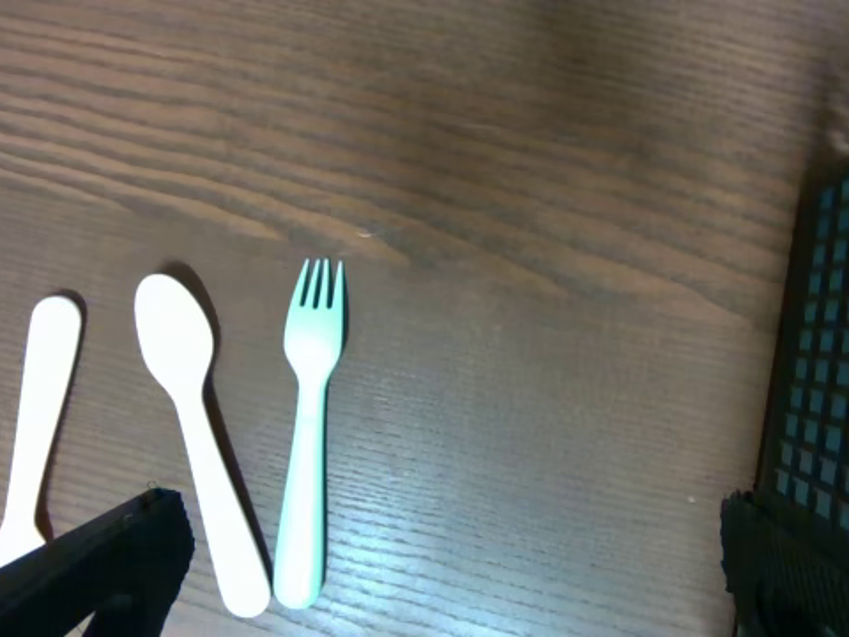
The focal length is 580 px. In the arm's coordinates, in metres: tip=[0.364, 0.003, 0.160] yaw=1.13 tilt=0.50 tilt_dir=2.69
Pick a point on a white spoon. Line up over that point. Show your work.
White spoon: pixel (174, 330)
Where the gripper would land: (444, 407)
Gap right in the image ≈ -0.123 m
Gap up in the image ≈ 0.035 m
Image right, in the arm's axes = (cos(yaw), sin(yaw)) = (cos(1.13), sin(1.13)) = (0.427, 0.904)
Image up, in the arm's axes = (-sin(yaw), cos(yaw)) = (-0.904, 0.427)
Move = gap right × image right + gap up × image up = -0.123 × (0.427, 0.904) + 0.035 × (-0.904, 0.427) = (-0.084, -0.096) m
Goal = tip + move = (0.364, 0.003) + (-0.084, -0.096) = (0.280, -0.093) m
Length of the move = √((-0.084)² + (-0.096)²) = 0.128 m
Lined up to begin with (within 0.02 m)? 0.128 ≥ 0.02, so no
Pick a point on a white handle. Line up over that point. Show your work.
White handle: pixel (299, 547)
Where the gripper would land: (444, 407)
Gap right in the image ≈ -0.065 m
Gap up in the image ≈ -0.063 m
Image right, in the arm's axes = (cos(yaw), sin(yaw)) = (cos(1.13), sin(1.13)) = (0.427, 0.904)
Image up, in the arm's axes = (-sin(yaw), cos(yaw)) = (-0.904, 0.427)
Move = gap right × image right + gap up × image up = -0.065 × (0.427, 0.904) + (-0.063) × (-0.904, 0.427) = (0.029, -0.086) m
Goal = tip + move = (0.364, 0.003) + (0.029, -0.086) = (0.393, -0.083) m
Length of the move = √(0.029² + (-0.086)²) = 0.091 m
Lined up to begin with (within 0.02 m)? 0.091 ≥ 0.02, so no
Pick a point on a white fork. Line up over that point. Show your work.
White fork: pixel (315, 317)
Where the gripper would land: (444, 407)
Gap right in the image ≈ -0.058 m
Gap up in the image ≈ 0.041 m
Image right, in the arm's axes = (cos(yaw), sin(yaw)) = (cos(1.13), sin(1.13)) = (0.427, 0.904)
Image up, in the arm's axes = (-sin(yaw), cos(yaw)) = (-0.904, 0.427)
Move = gap right × image right + gap up × image up = -0.058 × (0.427, 0.904) + 0.041 × (-0.904, 0.427) = (-0.062, -0.035) m
Goal = tip + move = (0.364, 0.003) + (-0.062, -0.035) = (0.302, -0.032) m
Length of the move = √((-0.062)² + (-0.035)²) = 0.071 m
Lined up to begin with (within 0.02 m)? 0.071 ≥ 0.02, so no
